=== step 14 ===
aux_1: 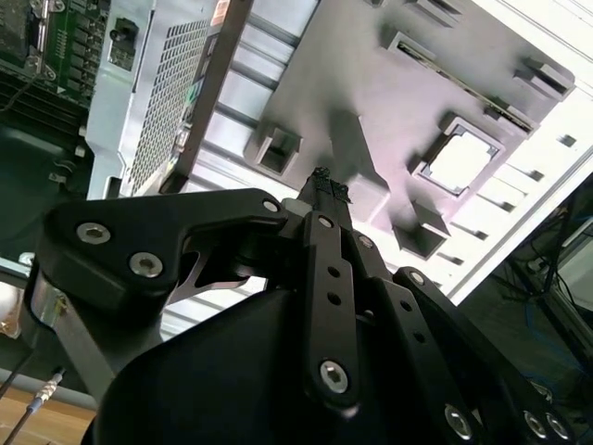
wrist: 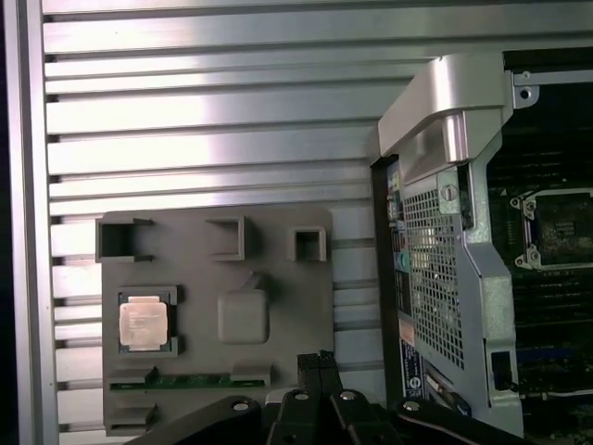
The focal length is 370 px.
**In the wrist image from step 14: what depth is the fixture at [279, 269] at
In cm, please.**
35.1 cm

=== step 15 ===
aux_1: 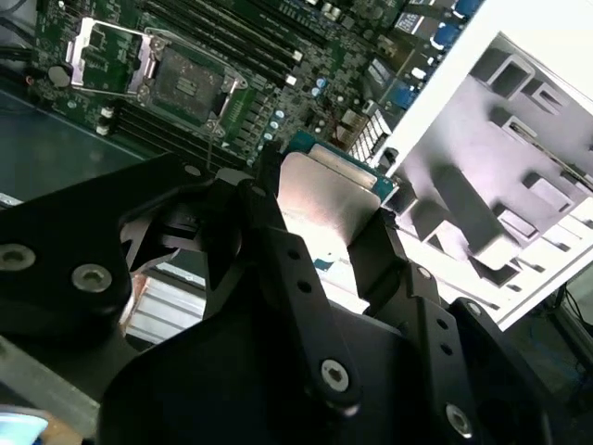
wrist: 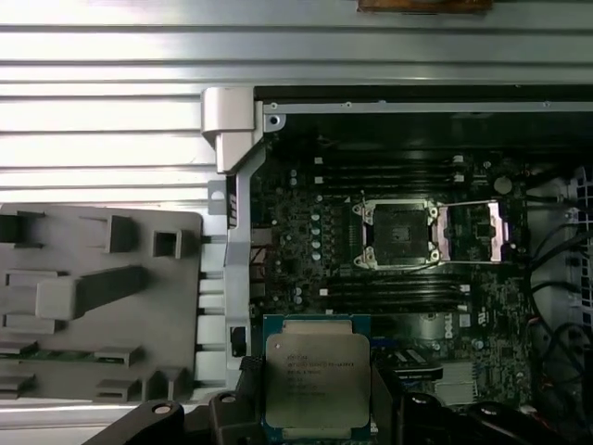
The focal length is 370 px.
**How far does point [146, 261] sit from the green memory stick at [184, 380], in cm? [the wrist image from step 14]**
11.6 cm

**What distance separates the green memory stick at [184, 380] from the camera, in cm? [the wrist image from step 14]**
33.4 cm

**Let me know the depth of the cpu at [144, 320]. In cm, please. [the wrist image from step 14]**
33.1 cm

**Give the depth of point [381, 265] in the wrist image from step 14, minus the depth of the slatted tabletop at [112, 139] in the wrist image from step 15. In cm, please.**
-6.8 cm

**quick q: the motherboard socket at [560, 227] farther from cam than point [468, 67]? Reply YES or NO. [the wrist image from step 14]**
YES

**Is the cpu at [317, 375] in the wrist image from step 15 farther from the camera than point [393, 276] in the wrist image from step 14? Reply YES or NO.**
NO

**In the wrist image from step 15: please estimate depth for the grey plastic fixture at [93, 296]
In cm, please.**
29.4 cm

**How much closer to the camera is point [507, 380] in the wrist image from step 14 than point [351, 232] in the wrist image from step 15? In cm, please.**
20.3 cm

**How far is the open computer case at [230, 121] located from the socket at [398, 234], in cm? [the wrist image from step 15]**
22.9 cm

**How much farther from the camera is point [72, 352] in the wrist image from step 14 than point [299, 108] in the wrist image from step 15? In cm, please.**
10.6 cm

